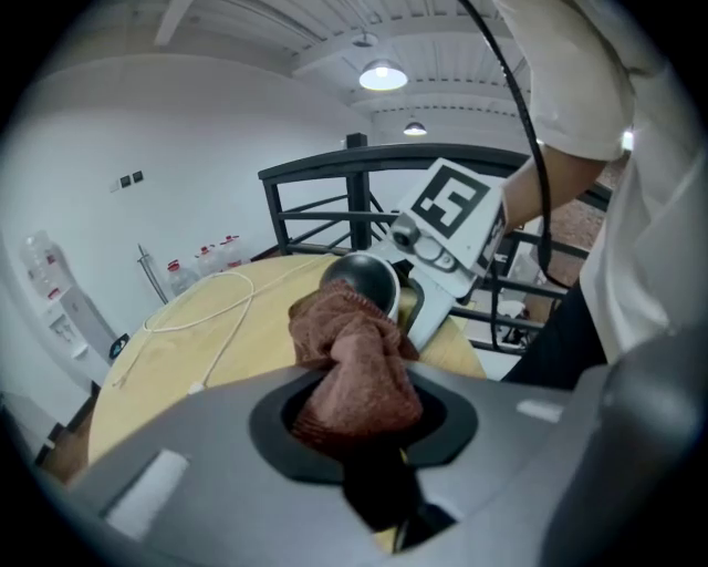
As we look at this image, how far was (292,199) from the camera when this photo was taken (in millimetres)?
2072

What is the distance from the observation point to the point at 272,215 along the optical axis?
0.747m

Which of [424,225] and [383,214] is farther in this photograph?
[383,214]

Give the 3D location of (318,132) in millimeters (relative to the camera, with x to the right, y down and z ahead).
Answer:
(-615, -2408, 2203)

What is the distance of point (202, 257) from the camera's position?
1214 millimetres

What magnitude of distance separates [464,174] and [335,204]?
2.956 m

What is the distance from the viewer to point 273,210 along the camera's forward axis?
0.727m

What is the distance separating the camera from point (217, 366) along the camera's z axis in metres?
0.155

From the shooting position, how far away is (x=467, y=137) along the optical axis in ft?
10.037

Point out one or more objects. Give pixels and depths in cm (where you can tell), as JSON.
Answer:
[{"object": "cloth", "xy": [352, 359]}, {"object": "dark dome", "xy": [366, 282], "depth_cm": 13.6}]

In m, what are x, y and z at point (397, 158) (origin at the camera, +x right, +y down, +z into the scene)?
(0.119, -0.337, 0.405)

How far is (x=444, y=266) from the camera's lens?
13.2 cm

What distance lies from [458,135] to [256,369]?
5.561 m

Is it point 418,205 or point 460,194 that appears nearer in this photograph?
point 460,194

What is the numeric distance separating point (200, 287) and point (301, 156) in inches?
102.00

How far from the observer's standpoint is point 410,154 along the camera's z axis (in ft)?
1.242

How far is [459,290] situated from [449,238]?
46 mm
